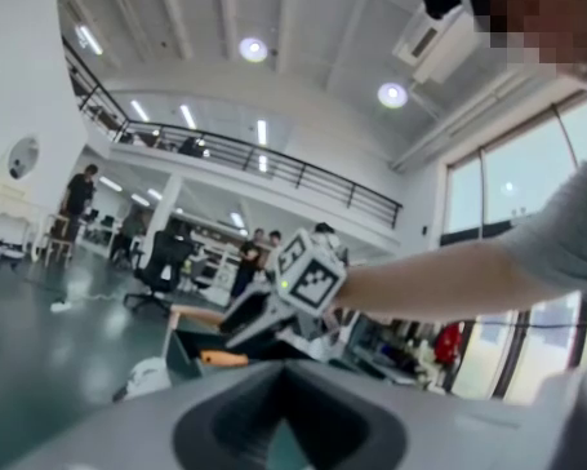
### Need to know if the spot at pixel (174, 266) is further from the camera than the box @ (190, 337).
Yes.

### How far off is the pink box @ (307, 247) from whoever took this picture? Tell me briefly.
There isn't a pink box in this view.

